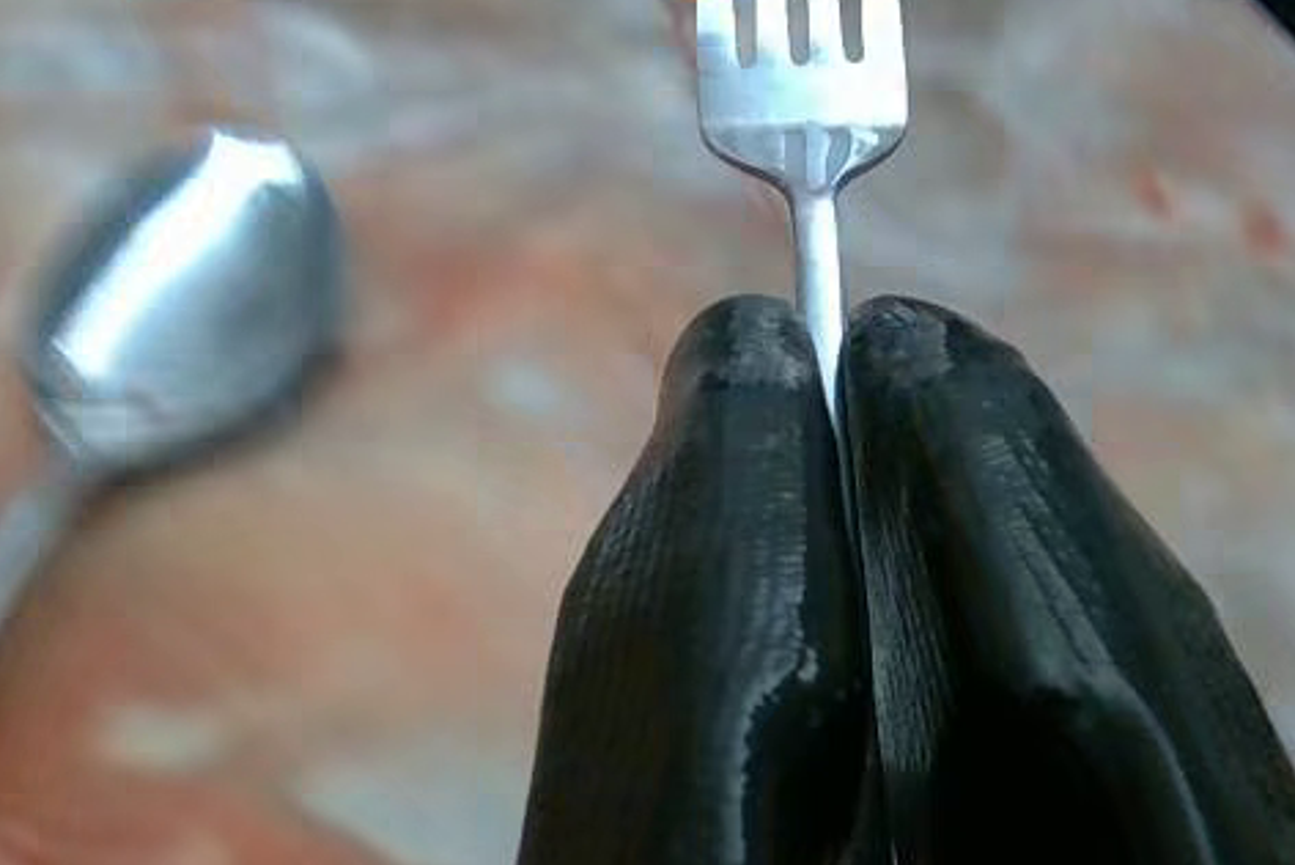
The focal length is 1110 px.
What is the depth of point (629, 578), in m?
0.065
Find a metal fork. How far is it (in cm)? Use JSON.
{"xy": [808, 122], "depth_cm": 11.8}
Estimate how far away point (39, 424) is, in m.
0.150
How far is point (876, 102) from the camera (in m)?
0.118
